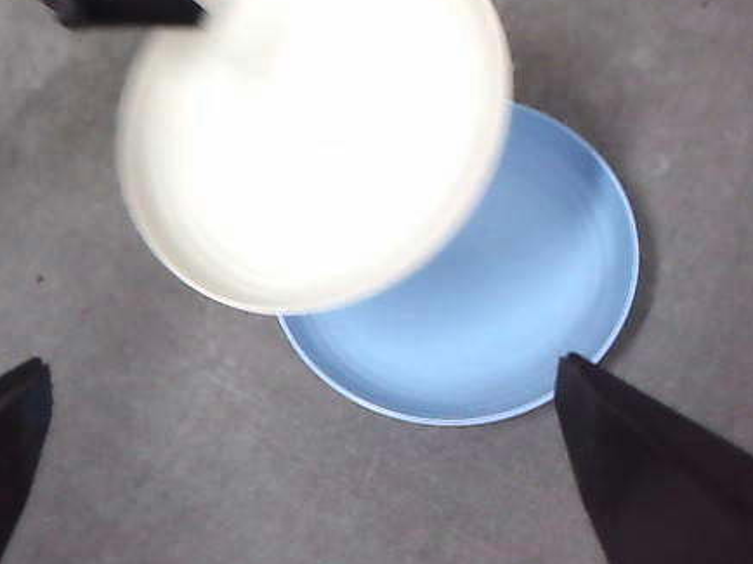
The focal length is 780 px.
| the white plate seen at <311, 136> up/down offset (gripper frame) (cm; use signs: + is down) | 4 |
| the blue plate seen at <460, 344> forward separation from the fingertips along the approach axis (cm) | 26 |
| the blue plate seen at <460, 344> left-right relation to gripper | right |
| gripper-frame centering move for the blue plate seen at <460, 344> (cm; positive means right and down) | 8, 16 |
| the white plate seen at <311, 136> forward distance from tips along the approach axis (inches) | 11 |
